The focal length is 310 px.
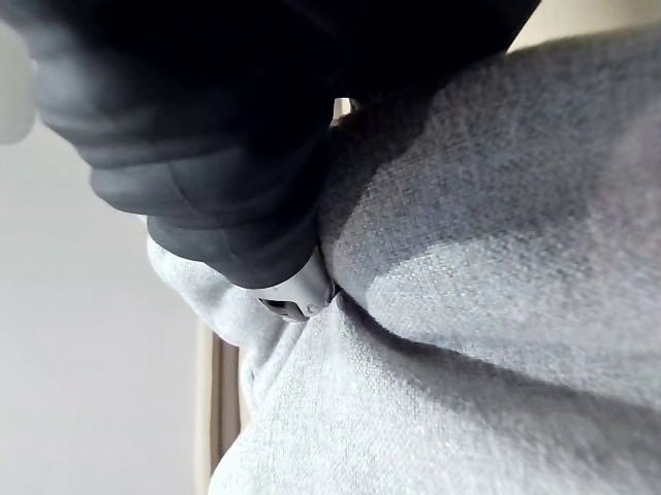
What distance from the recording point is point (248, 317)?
4.72 inches

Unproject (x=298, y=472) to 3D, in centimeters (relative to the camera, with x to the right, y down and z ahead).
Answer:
(-0.7, 6.4, 9.4)

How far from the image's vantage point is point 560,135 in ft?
0.20

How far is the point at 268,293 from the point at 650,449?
0.09 metres

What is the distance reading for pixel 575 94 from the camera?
5.8 centimetres

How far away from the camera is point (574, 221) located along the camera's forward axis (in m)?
0.06

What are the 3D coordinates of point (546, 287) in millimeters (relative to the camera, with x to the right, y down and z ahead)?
(49, 6, 69)

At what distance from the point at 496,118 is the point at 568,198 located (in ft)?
0.07

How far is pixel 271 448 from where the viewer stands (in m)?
0.10

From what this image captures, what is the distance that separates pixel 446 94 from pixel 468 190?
0.066 feet

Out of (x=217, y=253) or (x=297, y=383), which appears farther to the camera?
(x=297, y=383)

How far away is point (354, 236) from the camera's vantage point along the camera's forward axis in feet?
0.24

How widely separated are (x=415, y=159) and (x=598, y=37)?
0.04 m

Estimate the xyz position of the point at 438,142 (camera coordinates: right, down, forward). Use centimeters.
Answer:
(2.5, -2.5, 6.7)

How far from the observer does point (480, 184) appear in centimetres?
6.7

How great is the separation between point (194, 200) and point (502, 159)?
0.205 feet

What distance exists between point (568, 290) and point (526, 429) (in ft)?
0.12

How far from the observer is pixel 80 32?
0.04 m

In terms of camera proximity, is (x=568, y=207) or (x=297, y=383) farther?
(x=297, y=383)

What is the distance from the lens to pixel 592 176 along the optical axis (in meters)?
0.06
